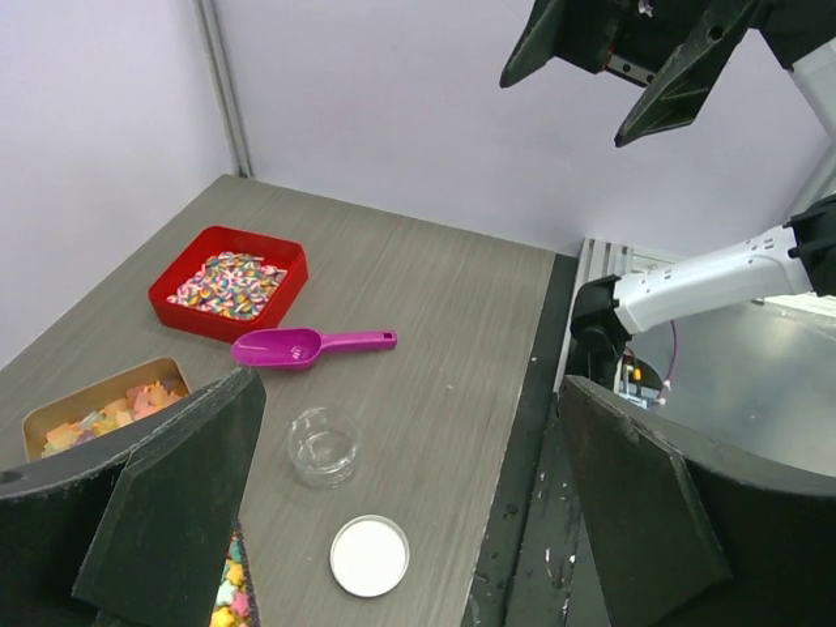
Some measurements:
Would you mind estimating how wide the white lid seen at [370, 549] is?
(a) 3 inches (b) 2 inches (c) 5 inches (d) 7 inches
(a) 3 inches

Does the white lid seen at [370, 549] or the magenta scoop seen at [291, 349] sit farther from the camera?
(a) the magenta scoop (b) the white lid
(a) the magenta scoop

